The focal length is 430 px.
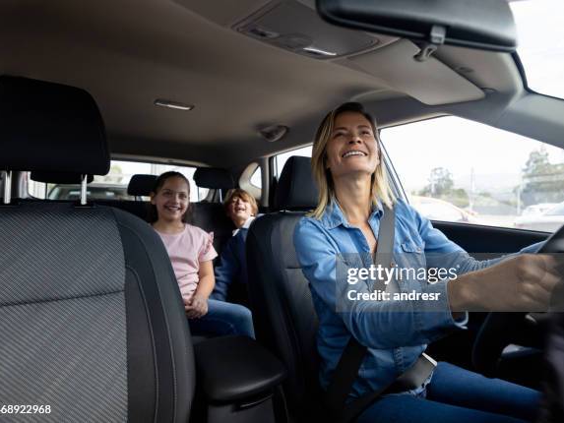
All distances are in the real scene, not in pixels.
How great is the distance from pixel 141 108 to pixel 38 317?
7.47 feet

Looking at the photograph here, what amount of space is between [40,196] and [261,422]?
321 centimetres

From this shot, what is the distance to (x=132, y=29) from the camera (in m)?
2.00

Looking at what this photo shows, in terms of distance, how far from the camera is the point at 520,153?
1995 mm

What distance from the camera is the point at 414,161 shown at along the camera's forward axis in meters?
2.66

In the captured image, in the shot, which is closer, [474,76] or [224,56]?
[474,76]

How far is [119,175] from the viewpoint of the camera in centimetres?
426

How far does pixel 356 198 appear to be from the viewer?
1539 mm

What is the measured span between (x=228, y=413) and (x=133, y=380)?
293 mm

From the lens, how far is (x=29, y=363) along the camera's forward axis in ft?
3.53

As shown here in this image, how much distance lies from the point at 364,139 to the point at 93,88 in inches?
75.6

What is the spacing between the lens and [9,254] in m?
1.13

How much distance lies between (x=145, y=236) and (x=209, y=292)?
1.41 metres

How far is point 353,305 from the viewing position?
1118 mm

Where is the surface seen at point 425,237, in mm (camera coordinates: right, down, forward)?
(535, 97, 1598)

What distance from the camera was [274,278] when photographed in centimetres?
163

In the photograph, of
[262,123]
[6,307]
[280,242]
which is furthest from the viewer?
[262,123]

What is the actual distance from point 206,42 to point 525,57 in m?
1.42

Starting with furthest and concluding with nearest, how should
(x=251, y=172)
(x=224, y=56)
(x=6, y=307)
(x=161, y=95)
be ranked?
(x=251, y=172), (x=161, y=95), (x=224, y=56), (x=6, y=307)

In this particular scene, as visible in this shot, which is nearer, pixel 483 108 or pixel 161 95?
pixel 483 108

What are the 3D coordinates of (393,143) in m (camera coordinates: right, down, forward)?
(0.75, -0.46, 2.89)

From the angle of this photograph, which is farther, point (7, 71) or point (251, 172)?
point (251, 172)

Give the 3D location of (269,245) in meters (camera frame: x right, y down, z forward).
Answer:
(-0.05, 0.14, 1.71)
